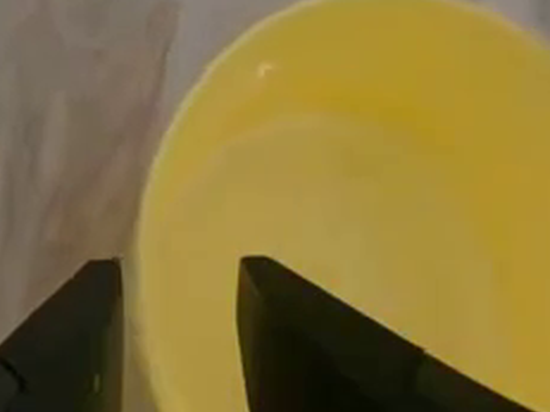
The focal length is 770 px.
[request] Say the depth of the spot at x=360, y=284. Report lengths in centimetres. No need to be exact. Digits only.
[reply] 20
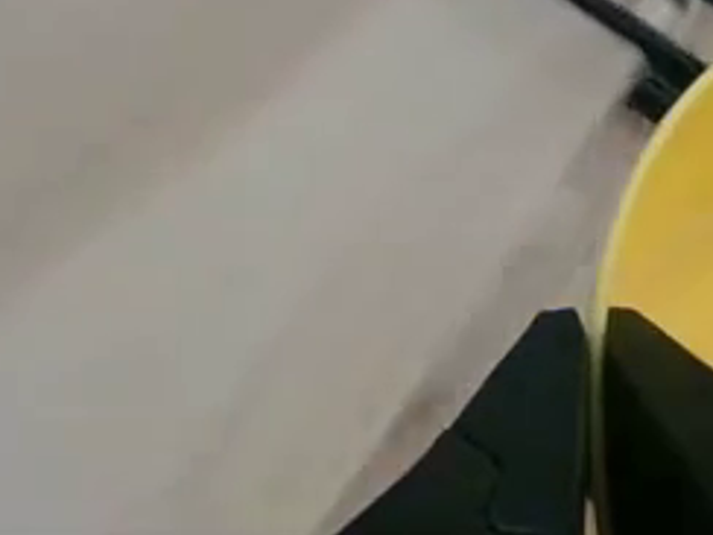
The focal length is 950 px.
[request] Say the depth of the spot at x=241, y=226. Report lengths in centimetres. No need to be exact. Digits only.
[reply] 27
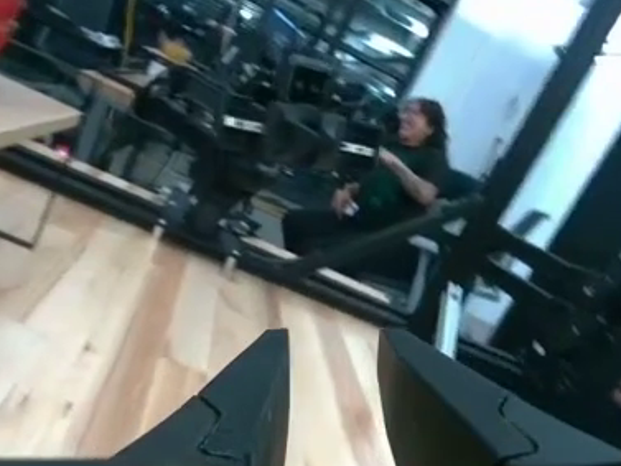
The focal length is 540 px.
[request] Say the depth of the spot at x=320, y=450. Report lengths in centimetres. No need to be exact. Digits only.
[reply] 44
